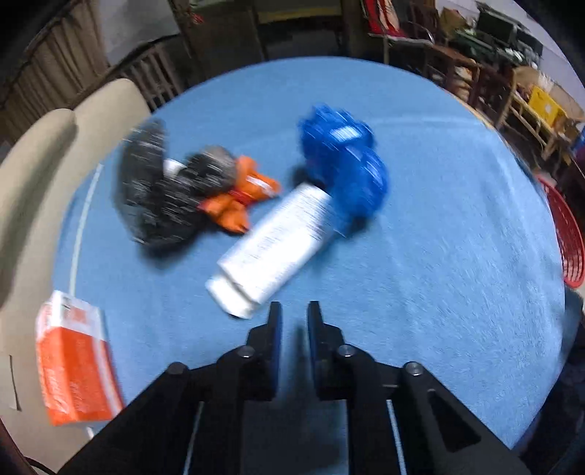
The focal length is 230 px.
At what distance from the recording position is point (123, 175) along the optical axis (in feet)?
0.596

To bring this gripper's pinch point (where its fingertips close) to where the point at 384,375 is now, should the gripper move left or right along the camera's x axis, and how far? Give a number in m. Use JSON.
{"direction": "right", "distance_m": 0.034}

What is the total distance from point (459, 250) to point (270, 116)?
1.025 feet

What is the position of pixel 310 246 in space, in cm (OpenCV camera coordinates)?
(1.3, -0.3, 16.6)

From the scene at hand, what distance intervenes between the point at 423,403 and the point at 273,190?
20.0cm

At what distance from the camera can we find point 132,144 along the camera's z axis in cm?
17.3

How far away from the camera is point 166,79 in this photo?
51.05 inches

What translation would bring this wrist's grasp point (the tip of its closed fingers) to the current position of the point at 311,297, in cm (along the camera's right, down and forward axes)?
(1.5, 0.2, 4.0)

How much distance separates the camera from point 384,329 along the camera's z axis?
151 mm

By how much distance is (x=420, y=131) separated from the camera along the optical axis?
0.789 ft

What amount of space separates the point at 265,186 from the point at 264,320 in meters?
0.119

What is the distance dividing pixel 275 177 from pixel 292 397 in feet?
0.686

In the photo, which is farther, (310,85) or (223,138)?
(310,85)

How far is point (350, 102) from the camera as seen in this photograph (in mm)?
294

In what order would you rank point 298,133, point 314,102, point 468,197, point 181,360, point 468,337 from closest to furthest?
point 468,337
point 181,360
point 468,197
point 298,133
point 314,102

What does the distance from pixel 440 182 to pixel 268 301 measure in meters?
0.214

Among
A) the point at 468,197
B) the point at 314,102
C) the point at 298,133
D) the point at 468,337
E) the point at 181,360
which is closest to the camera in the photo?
the point at 468,337

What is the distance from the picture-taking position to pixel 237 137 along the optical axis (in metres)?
0.289

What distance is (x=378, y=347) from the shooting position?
14.5 cm

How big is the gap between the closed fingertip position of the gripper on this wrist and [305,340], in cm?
4.2

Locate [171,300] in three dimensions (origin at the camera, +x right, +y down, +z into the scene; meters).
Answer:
(-0.115, 0.048, 0.189)

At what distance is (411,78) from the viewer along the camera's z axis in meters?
0.333

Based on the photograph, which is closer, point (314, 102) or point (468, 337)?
point (468, 337)

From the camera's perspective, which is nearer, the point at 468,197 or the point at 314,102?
the point at 468,197

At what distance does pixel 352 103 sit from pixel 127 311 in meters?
0.419

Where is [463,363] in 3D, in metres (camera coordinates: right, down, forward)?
(0.136, 0.090, 0.123)

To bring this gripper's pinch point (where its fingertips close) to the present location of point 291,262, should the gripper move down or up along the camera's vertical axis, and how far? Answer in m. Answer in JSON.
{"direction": "up", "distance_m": 0.026}
